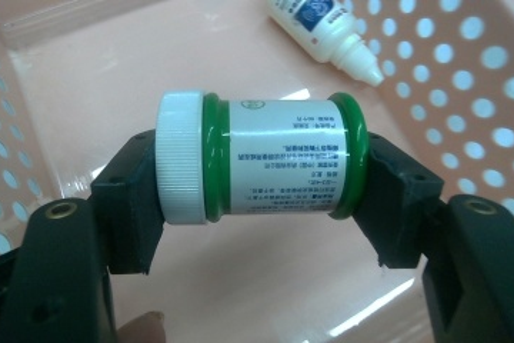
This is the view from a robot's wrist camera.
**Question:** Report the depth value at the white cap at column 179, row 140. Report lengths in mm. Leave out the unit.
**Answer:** 86

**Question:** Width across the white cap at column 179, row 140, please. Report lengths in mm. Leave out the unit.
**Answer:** 13

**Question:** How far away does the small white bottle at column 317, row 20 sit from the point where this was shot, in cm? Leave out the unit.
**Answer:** 17

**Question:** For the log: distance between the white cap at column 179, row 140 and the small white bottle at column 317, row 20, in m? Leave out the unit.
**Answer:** 0.13

